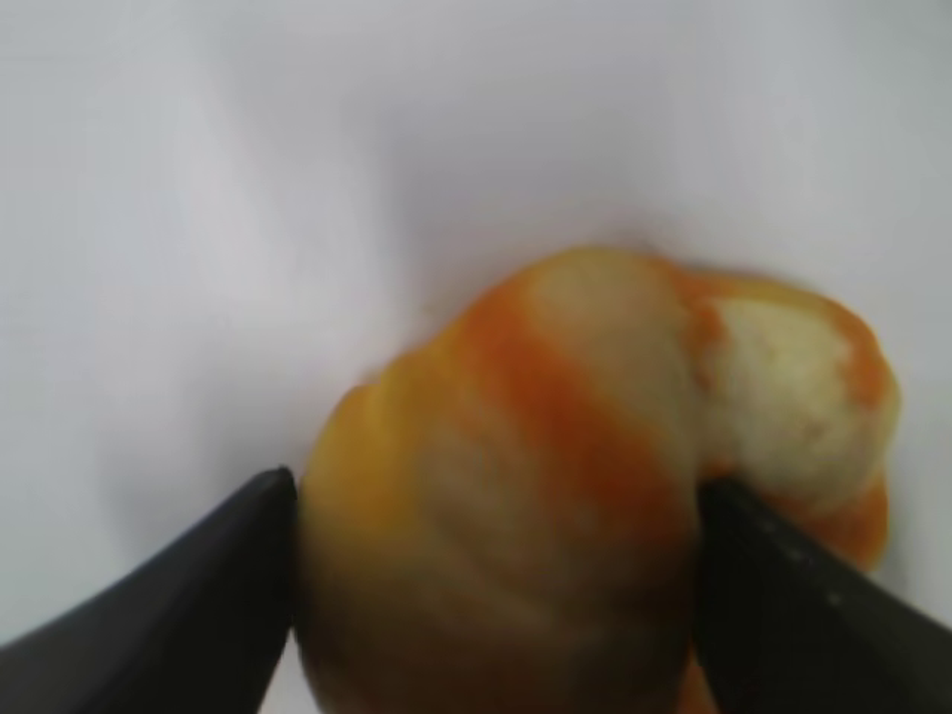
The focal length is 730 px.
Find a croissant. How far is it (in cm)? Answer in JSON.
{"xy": [565, 374], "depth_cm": 10.1}
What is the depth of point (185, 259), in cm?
11.9
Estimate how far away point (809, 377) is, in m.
0.115
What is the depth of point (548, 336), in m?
0.104
